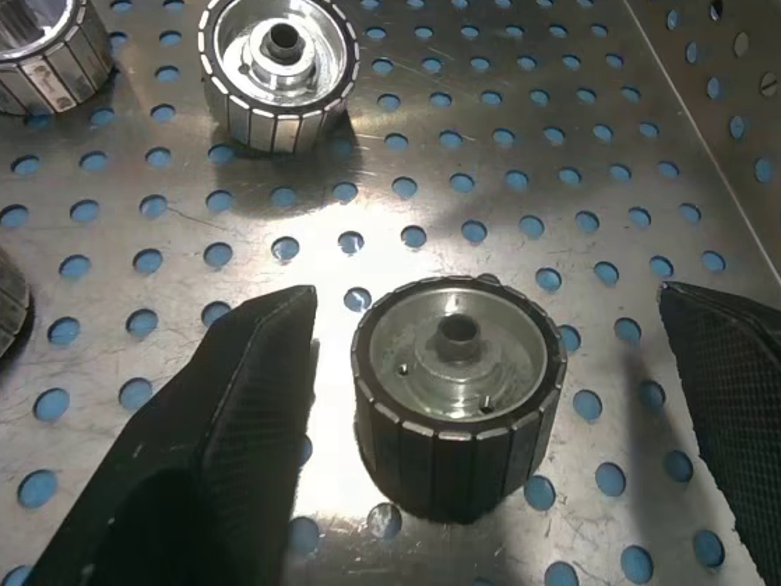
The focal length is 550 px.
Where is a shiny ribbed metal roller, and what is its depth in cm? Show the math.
Pixel: (277, 46)
Endpoints: (203, 65), (358, 65)
Span in pixels = 358 - 203 = 155 px
True span: about 3.4 cm
Depth = focal length * true span / span in pixels = 550 * 3.4 / 155 = 12.1 cm
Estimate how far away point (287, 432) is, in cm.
8.8
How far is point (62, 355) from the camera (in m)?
0.105
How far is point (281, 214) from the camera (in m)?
0.129
